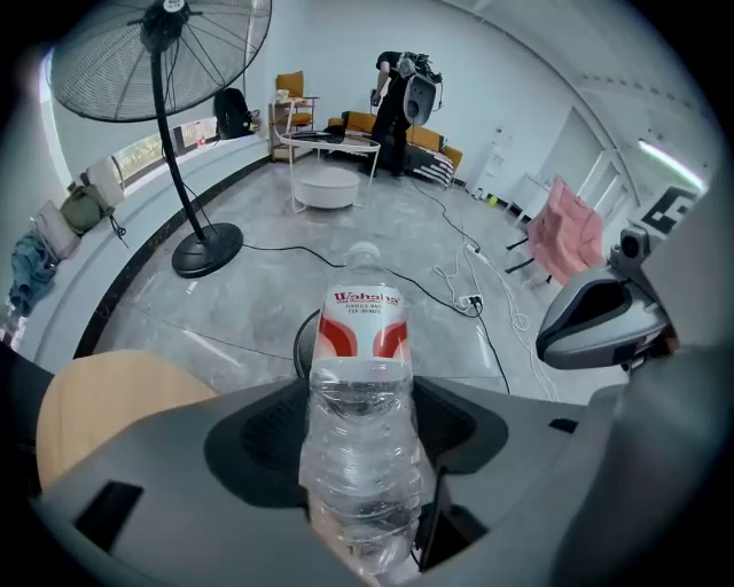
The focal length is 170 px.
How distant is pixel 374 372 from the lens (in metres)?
0.08

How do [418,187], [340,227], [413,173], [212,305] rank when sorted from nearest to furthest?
[212,305] → [340,227] → [418,187] → [413,173]

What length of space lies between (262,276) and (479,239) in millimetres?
1695

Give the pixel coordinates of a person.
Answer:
[396,93]

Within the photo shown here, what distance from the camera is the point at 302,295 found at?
684 mm

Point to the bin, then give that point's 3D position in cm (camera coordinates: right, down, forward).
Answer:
(301,345), at (-12.1, 9.7, 32.0)

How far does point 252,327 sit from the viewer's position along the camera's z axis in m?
0.56

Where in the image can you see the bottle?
[358,425]

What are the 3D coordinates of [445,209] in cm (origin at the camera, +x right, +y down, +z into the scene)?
(84.1, -88.9, 157.7)

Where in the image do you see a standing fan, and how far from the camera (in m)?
(209, 251), 0.667 m

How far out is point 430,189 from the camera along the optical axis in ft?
6.12

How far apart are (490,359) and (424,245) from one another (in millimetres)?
761

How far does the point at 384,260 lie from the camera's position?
90.4 centimetres

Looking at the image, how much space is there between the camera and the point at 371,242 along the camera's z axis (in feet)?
3.20

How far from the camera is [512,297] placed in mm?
974

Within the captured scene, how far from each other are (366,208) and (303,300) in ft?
2.98

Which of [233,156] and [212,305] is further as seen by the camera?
[233,156]

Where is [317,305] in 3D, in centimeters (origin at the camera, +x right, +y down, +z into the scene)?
(-18.3, 3.9, 67.0)

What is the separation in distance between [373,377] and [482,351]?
2.784 feet

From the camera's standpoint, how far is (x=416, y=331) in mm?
690

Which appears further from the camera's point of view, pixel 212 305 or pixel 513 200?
pixel 513 200
